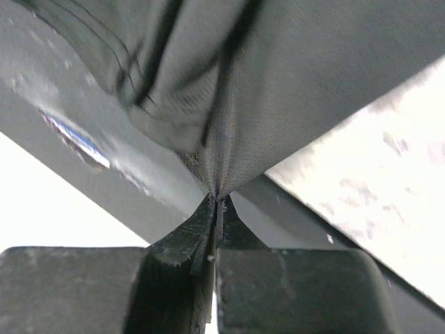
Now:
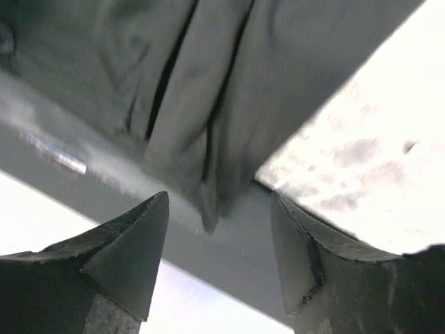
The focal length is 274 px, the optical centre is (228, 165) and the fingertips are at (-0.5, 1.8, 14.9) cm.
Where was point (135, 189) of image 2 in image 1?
[161, 194]
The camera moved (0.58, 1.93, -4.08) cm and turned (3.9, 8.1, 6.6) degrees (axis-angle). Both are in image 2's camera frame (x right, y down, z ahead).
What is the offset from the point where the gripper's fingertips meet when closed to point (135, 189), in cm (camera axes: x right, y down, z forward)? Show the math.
Same point in image 1: (161, 194)
Lens distortion: small
Corrected for the turn = (161, 194) rotated by (-3.9, -8.1, -6.6) degrees = (122, 225)
Parallax in y = 225 - 189 = 36 px
Pixels from centre = 225 - 165 = 60 px
Depth = (focal length * move down - pixels from centre * move ahead) / parallax = (274 * 1.93 - 60 * (-4.08)) / 36 = (528.82 - (-244.8)) / 36 = 773.62 / 36 = 21.5 cm
Right of the camera = (x - centre x) * depth / focal length = (135 - 228) * 21.5 / 274 = -7.3 cm
Down from the camera = (y - centre y) * depth / focal length = (189 - 165) * 21.5 / 274 = 1.9 cm
Offset = (right, down, depth) - fingertips = (-7.3, 1.9, 21.5) - (-0.5, 1.8, 14.9) = (-6.8, 0.1, 6.6) cm
Is that point where the fingertips would close? no
